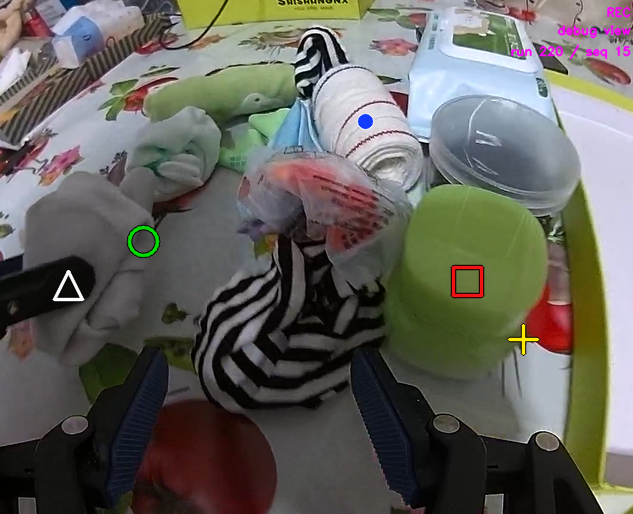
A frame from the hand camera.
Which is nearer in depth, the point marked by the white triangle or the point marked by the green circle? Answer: point marked by the white triangle
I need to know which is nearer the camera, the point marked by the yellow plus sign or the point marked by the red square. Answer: point marked by the red square
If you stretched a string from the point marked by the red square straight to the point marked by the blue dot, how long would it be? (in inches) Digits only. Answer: 3.9
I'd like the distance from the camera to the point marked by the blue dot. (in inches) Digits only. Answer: 6.5
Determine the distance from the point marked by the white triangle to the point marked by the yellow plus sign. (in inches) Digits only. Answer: 7.7
